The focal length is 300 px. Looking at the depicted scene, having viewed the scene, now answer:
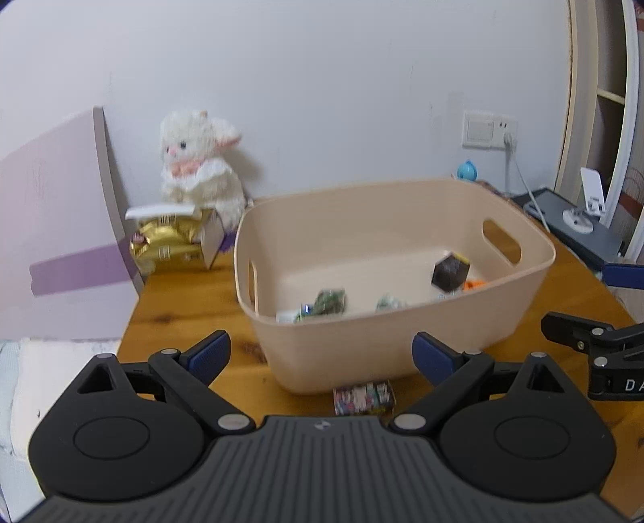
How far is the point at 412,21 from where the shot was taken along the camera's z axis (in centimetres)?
44.6

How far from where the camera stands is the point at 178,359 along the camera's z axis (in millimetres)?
101

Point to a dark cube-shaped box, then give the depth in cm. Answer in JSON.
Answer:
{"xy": [451, 272], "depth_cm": 34.7}

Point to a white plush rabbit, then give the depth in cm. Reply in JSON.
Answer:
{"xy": [197, 161], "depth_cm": 46.3}

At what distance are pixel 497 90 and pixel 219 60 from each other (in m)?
0.62

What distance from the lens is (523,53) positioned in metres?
0.48

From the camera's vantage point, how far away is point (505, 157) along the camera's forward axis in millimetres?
654

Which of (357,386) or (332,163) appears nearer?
(357,386)

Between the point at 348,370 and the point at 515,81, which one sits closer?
the point at 348,370

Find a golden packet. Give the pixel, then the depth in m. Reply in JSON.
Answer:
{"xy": [169, 241], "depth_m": 0.423}

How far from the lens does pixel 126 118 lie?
474 mm

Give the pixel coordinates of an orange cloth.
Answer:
[474, 285]

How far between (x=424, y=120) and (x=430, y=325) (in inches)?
21.21

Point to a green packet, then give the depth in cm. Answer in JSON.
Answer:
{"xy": [328, 304], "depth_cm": 32.9}

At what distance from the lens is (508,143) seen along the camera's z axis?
618mm

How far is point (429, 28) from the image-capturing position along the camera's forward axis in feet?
1.50

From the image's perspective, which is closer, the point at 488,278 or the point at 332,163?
the point at 488,278

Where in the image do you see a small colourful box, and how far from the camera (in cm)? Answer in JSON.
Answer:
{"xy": [364, 397], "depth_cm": 23.8}

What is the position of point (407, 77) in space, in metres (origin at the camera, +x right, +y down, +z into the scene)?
(0.173, -0.384, 0.522)

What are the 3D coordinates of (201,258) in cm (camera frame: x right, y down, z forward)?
(-18.2, -0.7, 42.8)

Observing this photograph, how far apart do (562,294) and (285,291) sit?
402 millimetres

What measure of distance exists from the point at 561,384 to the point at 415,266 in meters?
0.35

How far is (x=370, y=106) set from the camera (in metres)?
0.55
